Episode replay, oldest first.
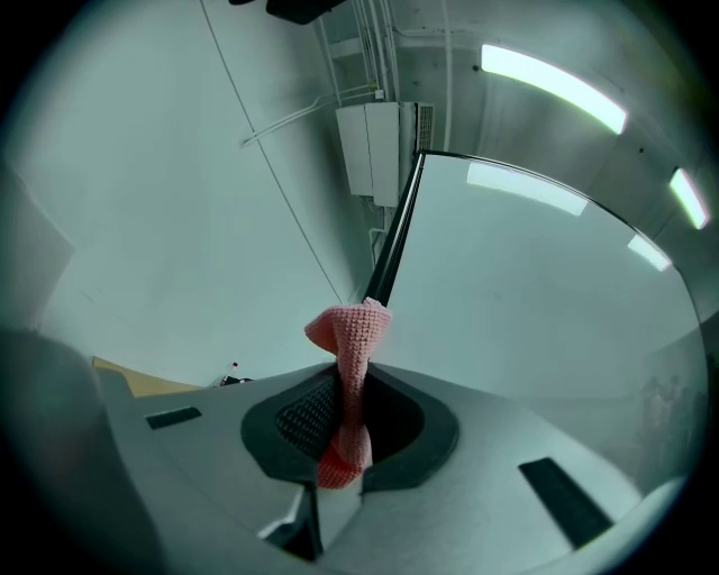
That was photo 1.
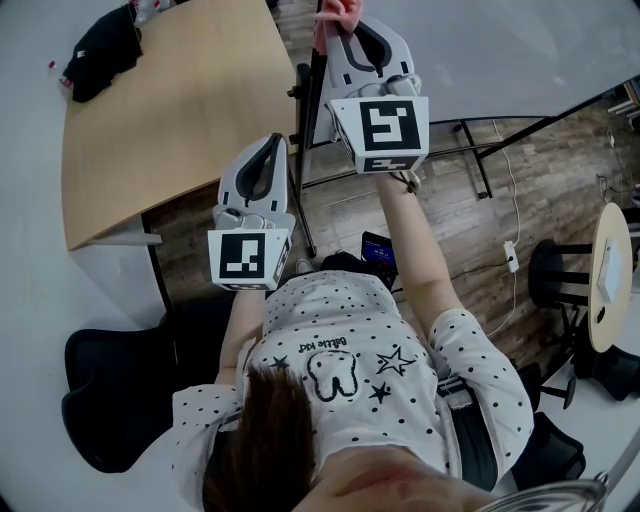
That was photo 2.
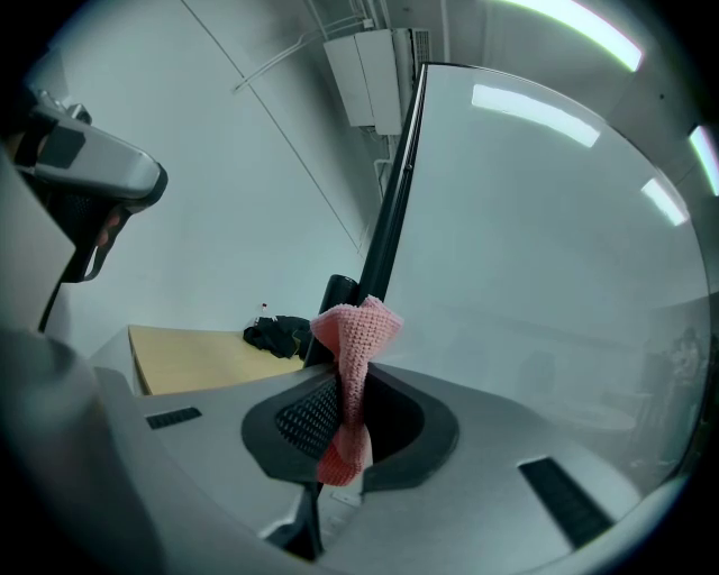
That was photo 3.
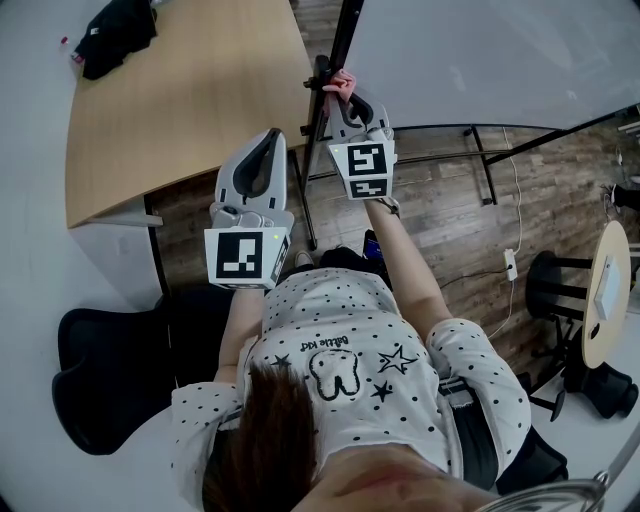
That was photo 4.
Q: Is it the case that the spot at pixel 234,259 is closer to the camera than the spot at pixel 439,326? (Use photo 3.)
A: no
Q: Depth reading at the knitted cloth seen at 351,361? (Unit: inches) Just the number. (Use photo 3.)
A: 3.3
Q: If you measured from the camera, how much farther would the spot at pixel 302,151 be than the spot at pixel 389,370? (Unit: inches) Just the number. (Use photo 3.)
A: 42.0
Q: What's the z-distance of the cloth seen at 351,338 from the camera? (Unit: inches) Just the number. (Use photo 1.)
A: 3.6
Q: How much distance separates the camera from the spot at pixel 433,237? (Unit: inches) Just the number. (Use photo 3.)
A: 4.6
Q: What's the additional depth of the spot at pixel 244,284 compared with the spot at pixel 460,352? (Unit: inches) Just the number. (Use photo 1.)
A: 35.3
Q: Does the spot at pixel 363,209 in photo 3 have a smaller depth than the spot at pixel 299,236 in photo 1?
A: no
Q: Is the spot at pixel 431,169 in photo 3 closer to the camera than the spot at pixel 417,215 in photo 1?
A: yes
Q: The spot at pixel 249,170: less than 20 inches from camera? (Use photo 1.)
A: no
